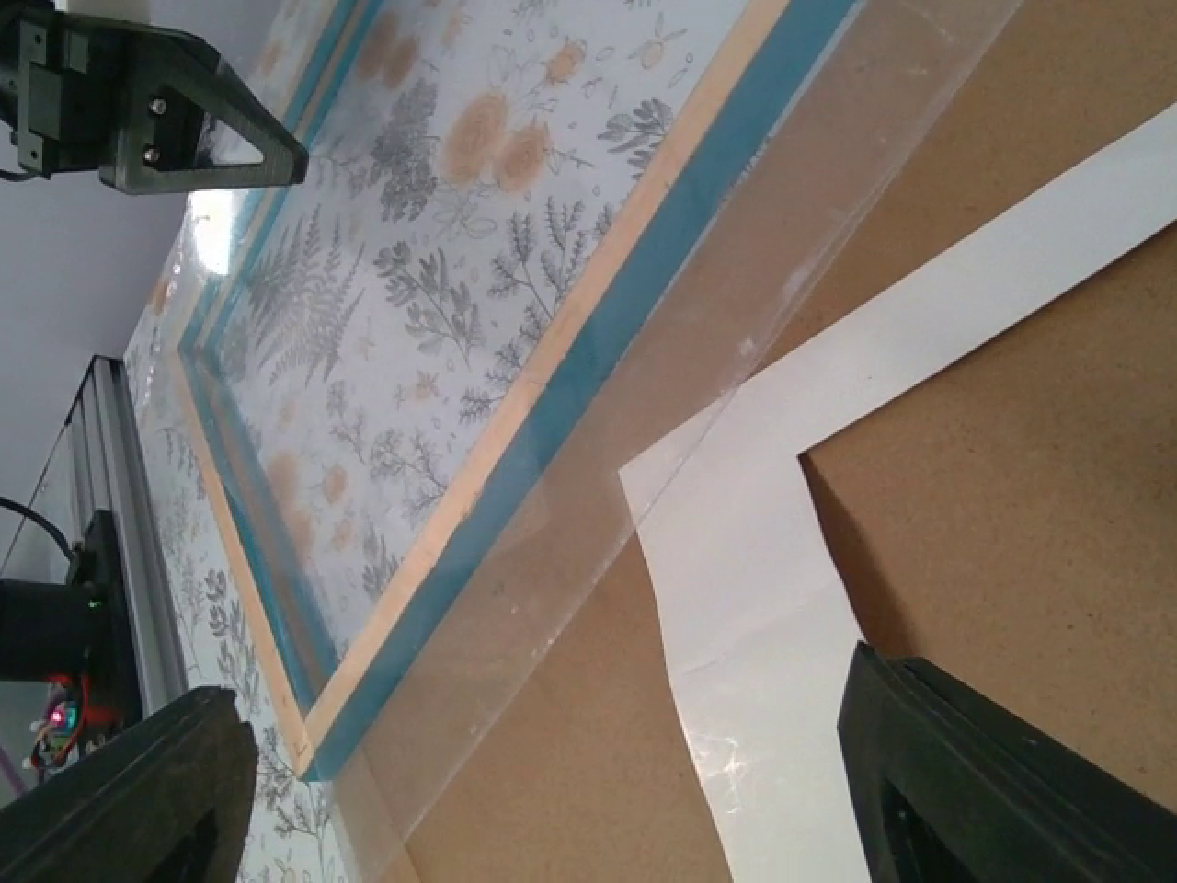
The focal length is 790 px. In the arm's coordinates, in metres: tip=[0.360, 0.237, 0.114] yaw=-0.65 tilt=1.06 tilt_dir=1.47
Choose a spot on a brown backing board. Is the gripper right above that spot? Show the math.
Brown backing board: at (1102, 436)
Going straight down, the gripper lands at: (879, 751)
Error right in the image ≈ 0.051 m
Error up in the image ≈ 0.053 m
Image right, in the arm's axes = (cos(yaw), sin(yaw)) = (cos(-0.65), sin(-0.65)) = (0.796, -0.605)
Image up, in the arm's axes = (-sin(yaw), cos(yaw)) = (0.605, 0.796)
Move = error right × image right + error up × image up = 0.051 × (0.796, -0.605) + 0.053 × (0.605, 0.796) = (0.073, 0.011) m
New position = tip + move = (0.360, 0.237) + (0.073, 0.011) = (0.433, 0.248) m
Distance to move = √(0.073² + 0.011²) = 0.074 m
Lined up (within 0.02 m)? 0.074 ≥ 0.02, so no
